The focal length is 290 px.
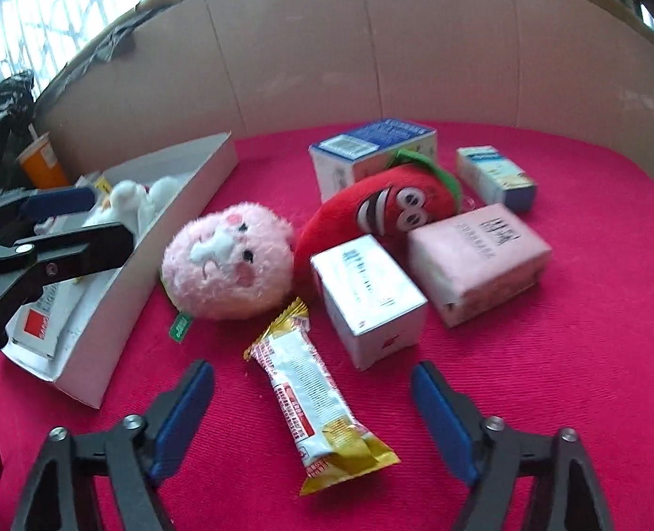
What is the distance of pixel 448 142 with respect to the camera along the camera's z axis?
284 mm

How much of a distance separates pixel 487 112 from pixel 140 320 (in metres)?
0.454

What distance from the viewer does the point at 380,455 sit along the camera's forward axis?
0.283ft

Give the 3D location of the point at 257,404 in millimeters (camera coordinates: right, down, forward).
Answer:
(-32, 65, 123)

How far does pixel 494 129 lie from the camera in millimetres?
307

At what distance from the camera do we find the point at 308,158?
296 mm

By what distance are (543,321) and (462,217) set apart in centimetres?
7.5

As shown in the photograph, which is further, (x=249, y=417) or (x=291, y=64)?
(x=291, y=64)

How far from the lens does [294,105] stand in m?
0.355

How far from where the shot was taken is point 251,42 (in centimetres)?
28.8

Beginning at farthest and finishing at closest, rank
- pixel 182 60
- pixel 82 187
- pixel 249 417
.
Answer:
pixel 182 60
pixel 82 187
pixel 249 417

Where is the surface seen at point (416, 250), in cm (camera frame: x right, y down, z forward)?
(4.7, -0.8, 14.8)

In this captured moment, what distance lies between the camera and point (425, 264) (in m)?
0.142

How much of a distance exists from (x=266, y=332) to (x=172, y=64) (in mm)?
427

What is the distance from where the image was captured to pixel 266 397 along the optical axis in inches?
4.93

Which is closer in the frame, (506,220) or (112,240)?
(112,240)

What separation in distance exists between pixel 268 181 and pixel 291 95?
0.165 metres

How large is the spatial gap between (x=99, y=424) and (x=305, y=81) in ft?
1.371

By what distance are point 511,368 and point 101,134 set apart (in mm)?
665

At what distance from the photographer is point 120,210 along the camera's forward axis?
0.601 feet

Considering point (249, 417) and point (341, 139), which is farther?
point (341, 139)

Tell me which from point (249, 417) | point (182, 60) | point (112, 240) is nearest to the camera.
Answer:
point (112, 240)

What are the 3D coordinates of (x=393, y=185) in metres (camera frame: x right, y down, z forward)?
(0.036, -0.043, 0.149)
